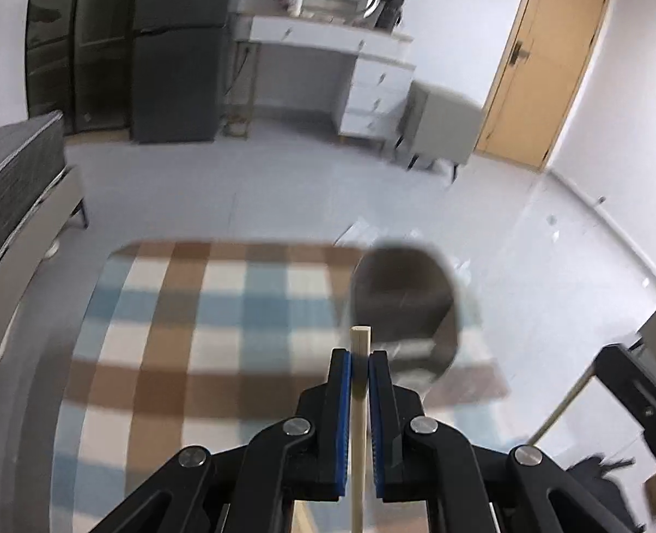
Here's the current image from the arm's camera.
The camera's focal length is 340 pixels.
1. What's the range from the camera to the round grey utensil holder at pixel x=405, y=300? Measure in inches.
11.6 inches
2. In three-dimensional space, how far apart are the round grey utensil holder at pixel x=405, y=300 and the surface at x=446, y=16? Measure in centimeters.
231.0 centimeters
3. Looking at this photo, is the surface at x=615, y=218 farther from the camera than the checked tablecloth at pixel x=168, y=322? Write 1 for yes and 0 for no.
1
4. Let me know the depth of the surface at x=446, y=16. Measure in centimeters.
168.4 centimeters
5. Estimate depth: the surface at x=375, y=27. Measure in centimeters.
166.9 centimeters
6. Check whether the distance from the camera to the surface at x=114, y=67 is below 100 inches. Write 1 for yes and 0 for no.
1
